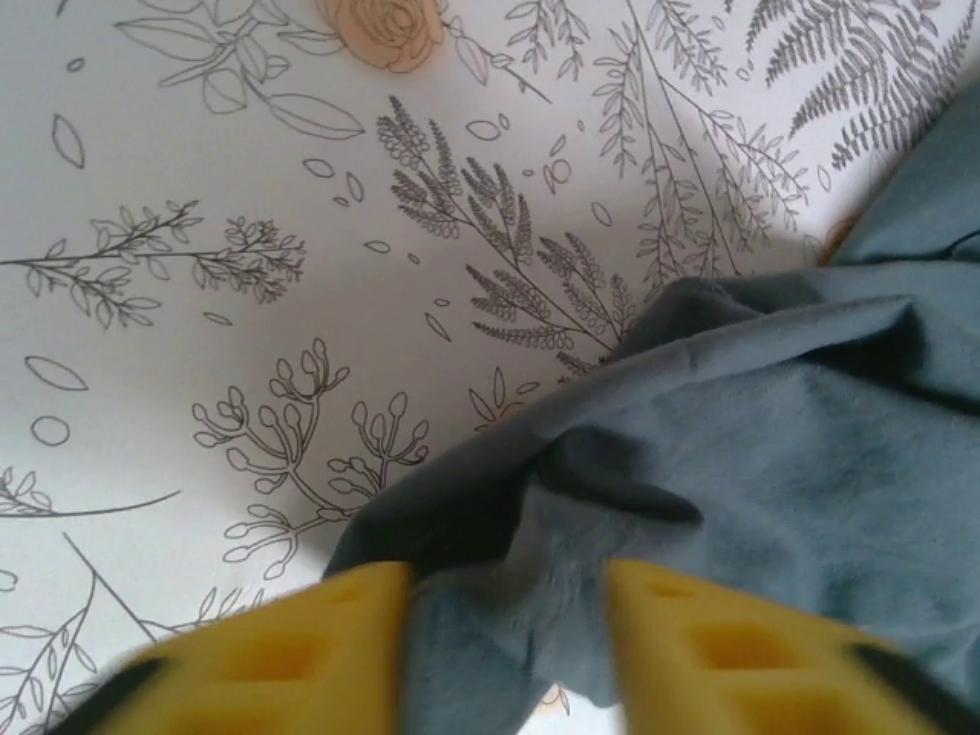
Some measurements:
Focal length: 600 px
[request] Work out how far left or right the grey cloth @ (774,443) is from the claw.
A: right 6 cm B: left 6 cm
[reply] A
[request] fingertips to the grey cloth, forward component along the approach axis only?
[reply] 5 cm
